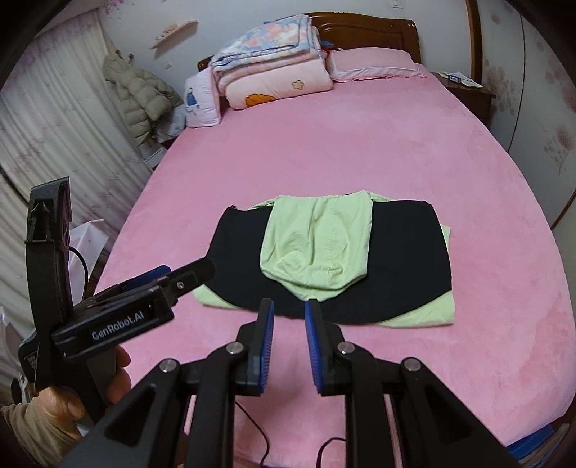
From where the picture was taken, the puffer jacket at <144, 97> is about 110.4 centimetres away.
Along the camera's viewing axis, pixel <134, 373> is 44.3 centimetres out.
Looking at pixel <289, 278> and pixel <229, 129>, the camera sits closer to pixel <289, 278>.
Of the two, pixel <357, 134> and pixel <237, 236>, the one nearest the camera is pixel <237, 236>.
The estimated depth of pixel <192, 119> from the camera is 115.8 centimetres.
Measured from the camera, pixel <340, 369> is 7.2 centimetres away.
